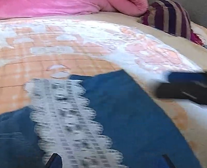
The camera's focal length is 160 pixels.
Question: Compare point <12, 67> with point <176, 39>: which one is closer to the camera?
Answer: Point <12, 67>

Question: hey which is further back, point <158, 89> or point <41, 106>
Answer: Point <41, 106>

Question: Checking: how far is point <180, 116> from my camera right now, in centimeters?
Answer: About 24.8 cm

